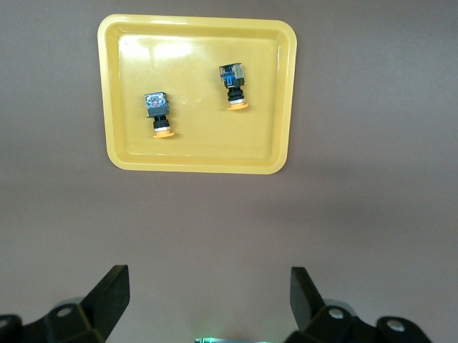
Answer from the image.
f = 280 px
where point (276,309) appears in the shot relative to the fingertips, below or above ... below
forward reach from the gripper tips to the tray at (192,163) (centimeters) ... 36.8
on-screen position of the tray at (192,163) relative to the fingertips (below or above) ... above
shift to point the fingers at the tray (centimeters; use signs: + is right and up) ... (-5.7, 3.4)
